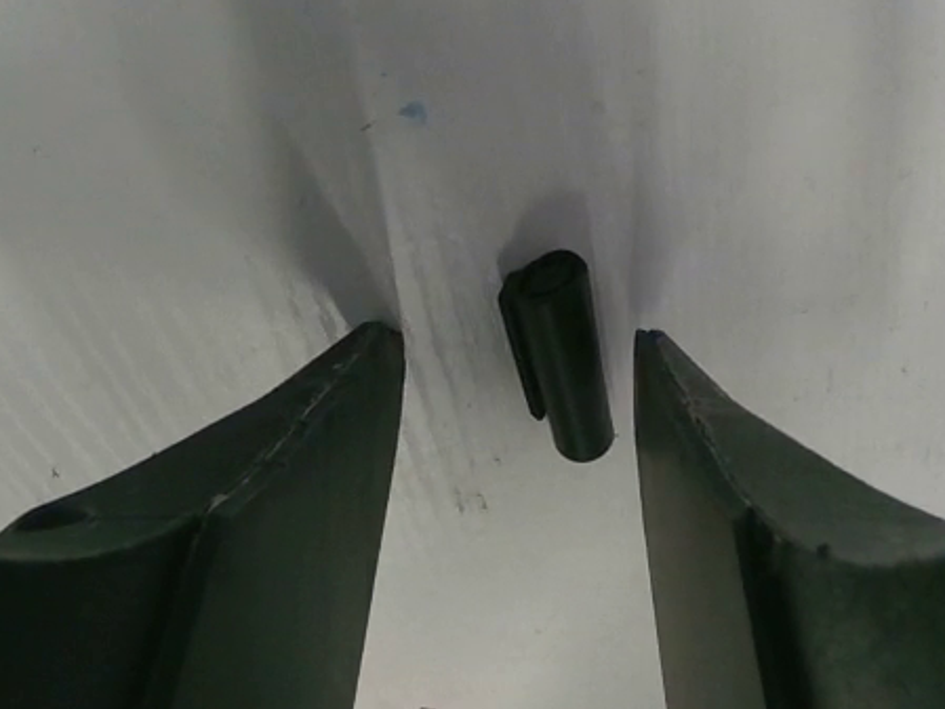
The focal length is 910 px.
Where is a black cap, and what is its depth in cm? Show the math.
Position in the image: (560, 356)
Edges: (517, 364), (600, 351)
Size in the image = sqrt((600 - 517)^2 + (364 - 351)^2) = 84 px
Physical size: about 1.4 cm
Distance from the camera = focal length * physical size / size in the image = 910 * 1.4 / 84 = 15.2 cm
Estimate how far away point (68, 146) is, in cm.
12.2
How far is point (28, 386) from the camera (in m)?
0.146
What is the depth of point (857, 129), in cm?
13.9
